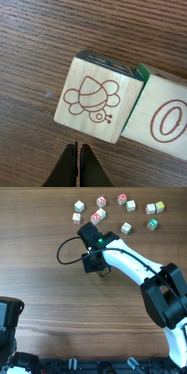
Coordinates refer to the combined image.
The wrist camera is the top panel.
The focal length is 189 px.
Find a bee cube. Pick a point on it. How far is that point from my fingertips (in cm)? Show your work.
Where the fingertips would meet: at (78, 152), depth ≈ 9.5 cm
Bee cube: at (95, 99), depth ≈ 7.7 cm
Ahead = object depth - fingertip depth = 7.7 - 9.5 = -1.8 cm
Right of the fingertips ≈ 0.7 cm
Down from the fingertips ≈ -2.9 cm
Total distance = √(ahead² + right² + down²) = √((-1.8)² + 0.7² + (-2.9)²) = 3.5 cm
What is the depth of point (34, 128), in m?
0.121
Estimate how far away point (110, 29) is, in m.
0.098
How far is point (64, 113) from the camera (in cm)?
8.1
